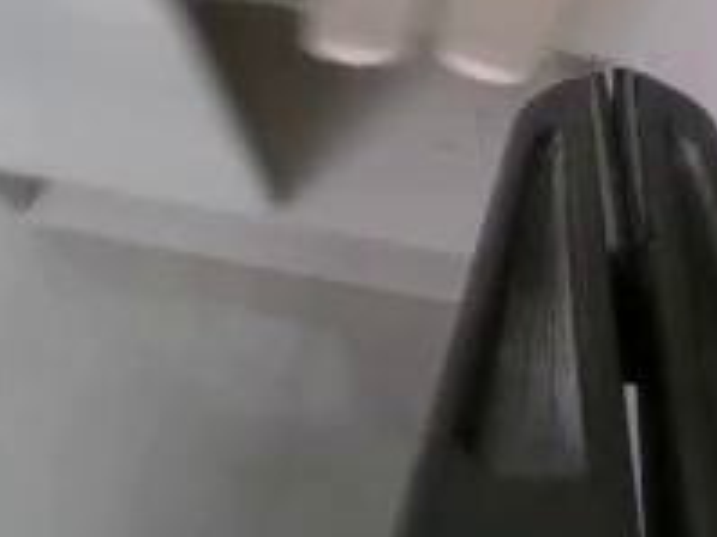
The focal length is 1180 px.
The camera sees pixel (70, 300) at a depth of 1.158 m.
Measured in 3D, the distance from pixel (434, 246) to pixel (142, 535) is 0.385 m.
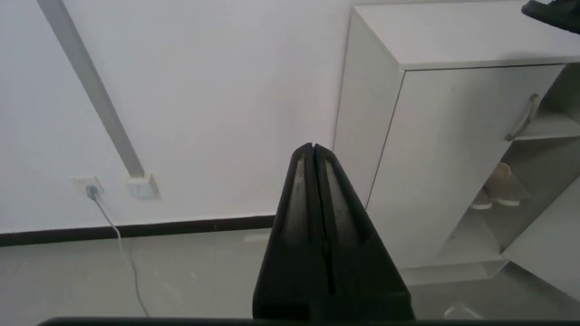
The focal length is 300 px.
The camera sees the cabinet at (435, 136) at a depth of 0.501 m.
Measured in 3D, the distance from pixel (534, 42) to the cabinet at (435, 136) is 0.194 m.
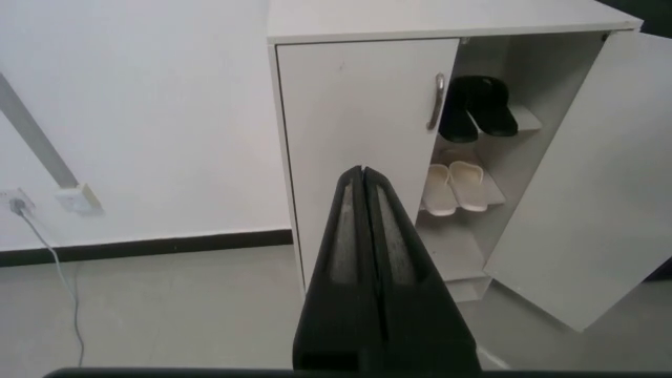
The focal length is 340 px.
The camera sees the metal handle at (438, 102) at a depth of 0.524 m.
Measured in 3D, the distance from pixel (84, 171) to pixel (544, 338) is 1.373 m.
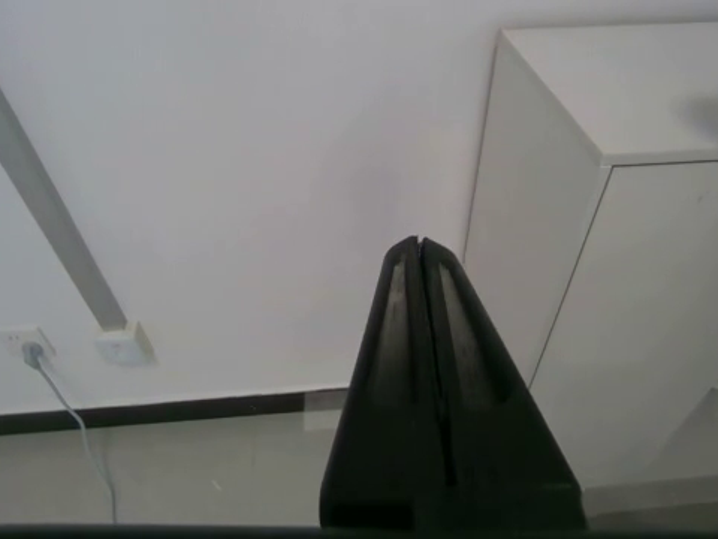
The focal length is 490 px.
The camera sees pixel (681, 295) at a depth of 0.446 m.
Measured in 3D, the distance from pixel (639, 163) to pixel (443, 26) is 0.308 m.
